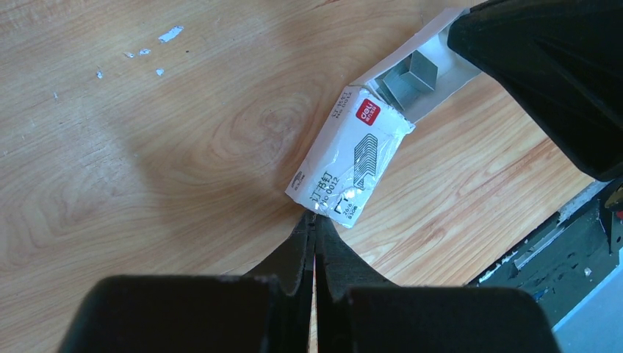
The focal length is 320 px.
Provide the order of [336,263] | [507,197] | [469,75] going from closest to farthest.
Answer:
1. [336,263]
2. [469,75]
3. [507,197]

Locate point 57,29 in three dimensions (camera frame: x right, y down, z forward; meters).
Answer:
(-0.080, -0.046, 0.096)

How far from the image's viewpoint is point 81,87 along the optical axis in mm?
103

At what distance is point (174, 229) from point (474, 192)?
17.2cm

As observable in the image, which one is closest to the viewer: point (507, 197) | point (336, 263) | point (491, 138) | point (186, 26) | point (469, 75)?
point (336, 263)

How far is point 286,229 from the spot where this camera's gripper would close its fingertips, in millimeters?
14

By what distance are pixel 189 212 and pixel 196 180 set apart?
0.014 meters

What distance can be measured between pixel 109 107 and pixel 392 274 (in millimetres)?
163

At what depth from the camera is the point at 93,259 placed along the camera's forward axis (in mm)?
119

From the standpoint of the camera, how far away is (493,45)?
0.386 feet

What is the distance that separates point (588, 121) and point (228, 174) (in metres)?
0.133

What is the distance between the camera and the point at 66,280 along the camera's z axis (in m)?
0.117

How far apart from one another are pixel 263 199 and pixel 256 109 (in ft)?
0.128

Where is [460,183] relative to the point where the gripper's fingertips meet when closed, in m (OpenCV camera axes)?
(0.087, -0.015, 0.041)

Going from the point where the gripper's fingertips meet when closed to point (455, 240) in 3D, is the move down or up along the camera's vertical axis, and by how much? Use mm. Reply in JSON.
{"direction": "down", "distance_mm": 22}

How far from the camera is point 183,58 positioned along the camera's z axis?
11.3 centimetres

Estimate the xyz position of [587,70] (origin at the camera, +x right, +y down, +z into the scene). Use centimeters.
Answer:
(8.3, -3.3, 9.6)

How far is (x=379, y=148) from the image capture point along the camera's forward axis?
0.134 m

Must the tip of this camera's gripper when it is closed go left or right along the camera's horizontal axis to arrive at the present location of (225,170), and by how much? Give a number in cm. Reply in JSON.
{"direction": "left", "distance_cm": 3.6}

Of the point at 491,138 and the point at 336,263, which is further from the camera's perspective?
the point at 491,138

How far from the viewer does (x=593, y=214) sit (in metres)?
0.264

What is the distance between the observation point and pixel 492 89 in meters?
0.179

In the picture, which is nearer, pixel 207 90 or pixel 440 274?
pixel 207 90

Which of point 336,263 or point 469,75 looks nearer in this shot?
point 336,263

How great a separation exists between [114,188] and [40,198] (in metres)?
0.022

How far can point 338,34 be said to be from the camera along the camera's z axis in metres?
0.133

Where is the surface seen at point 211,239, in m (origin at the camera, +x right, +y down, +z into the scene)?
(-0.046, 0.026, 0.136)
